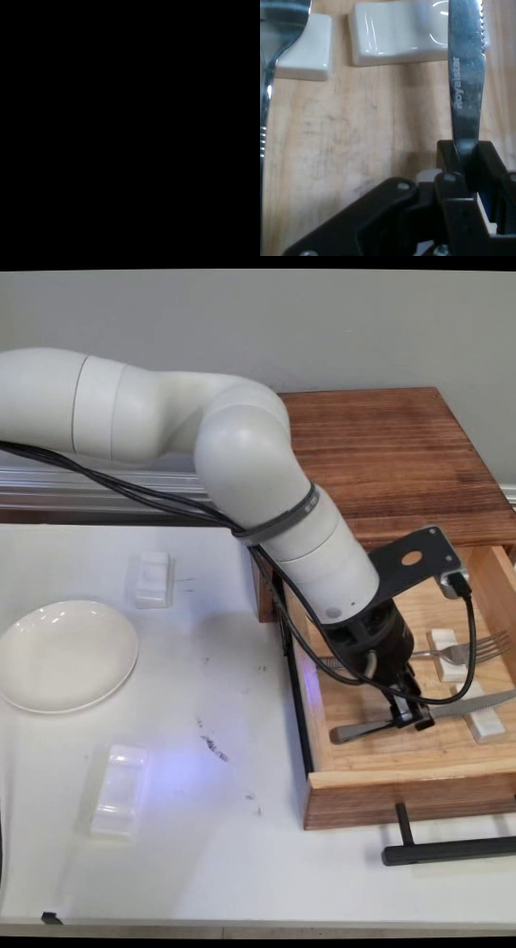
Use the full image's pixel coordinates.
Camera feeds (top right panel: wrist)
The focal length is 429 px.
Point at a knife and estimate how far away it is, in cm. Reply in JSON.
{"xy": [465, 67], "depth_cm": 17.9}
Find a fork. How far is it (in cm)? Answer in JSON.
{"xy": [270, 67], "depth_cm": 21.4}
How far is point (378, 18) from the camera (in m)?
0.231
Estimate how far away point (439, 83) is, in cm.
24.3
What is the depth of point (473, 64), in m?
0.179
